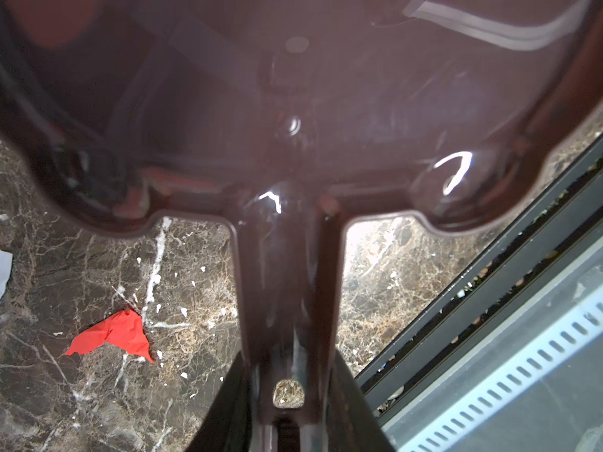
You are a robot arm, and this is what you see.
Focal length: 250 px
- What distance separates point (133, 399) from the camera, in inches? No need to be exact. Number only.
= 10
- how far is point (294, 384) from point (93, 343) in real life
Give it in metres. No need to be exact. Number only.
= 0.25
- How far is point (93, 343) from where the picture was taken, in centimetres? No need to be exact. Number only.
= 22
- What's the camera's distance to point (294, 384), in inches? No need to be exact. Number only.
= 3
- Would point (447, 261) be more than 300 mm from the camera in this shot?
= no
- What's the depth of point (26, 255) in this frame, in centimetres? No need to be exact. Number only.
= 20
